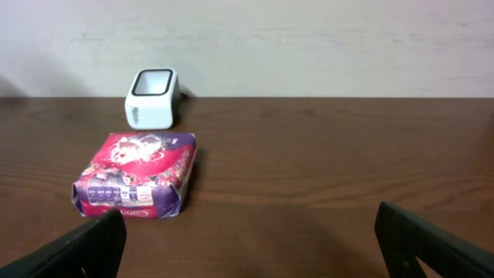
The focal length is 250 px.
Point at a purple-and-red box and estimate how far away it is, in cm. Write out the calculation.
Location: (133, 180)
Opposite edges: (82, 172), (188, 175)
Size in the image = √((188 − 82)² + (175 − 172)²) = 106 px
True size ≈ 12.1 cm
Depth = focal length × true size ÷ size in the image = 250 × 12.1 ÷ 106 = 28.5 cm
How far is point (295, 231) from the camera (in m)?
0.279
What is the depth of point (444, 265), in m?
0.065
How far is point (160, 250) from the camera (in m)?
0.265
